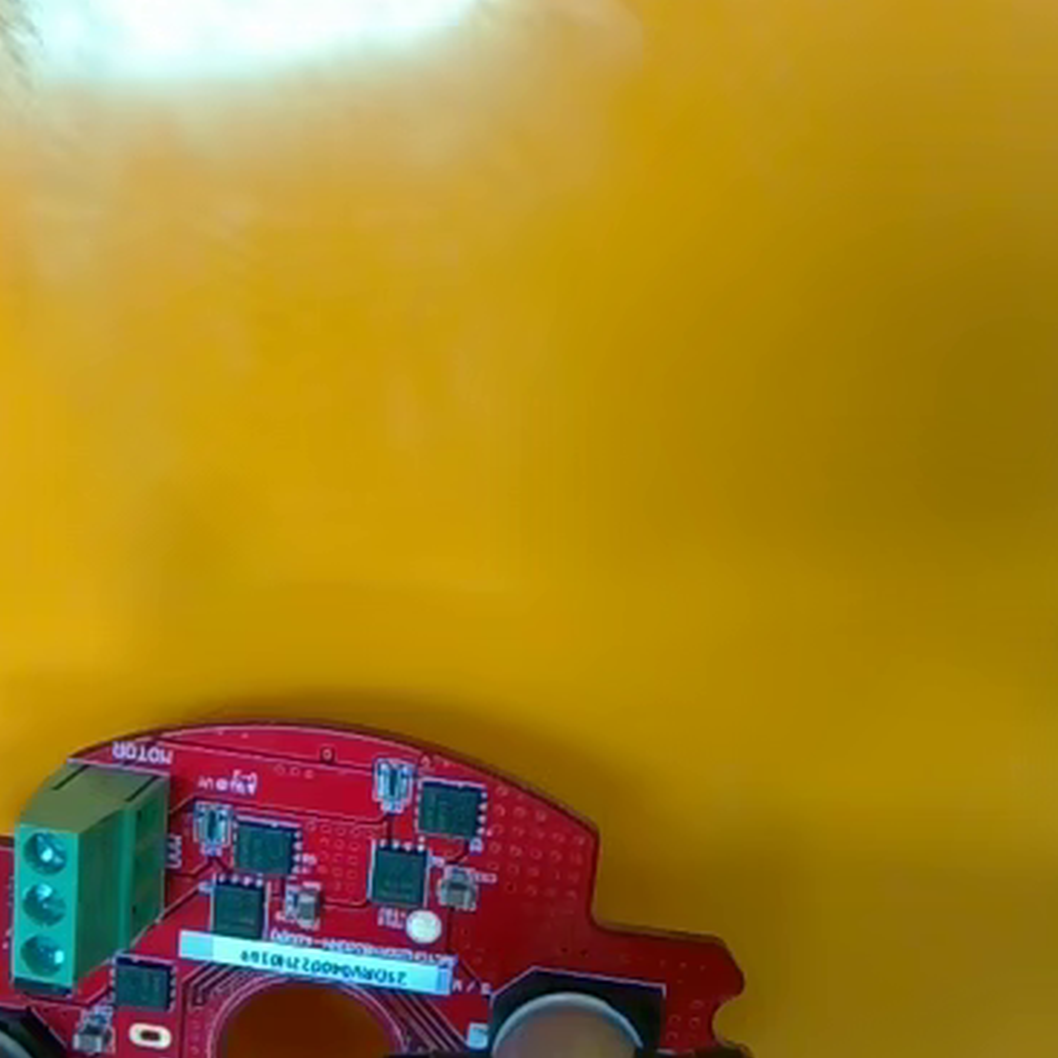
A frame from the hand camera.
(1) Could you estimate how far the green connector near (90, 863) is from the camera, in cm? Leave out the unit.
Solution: 10.6
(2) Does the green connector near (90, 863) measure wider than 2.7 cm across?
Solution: no
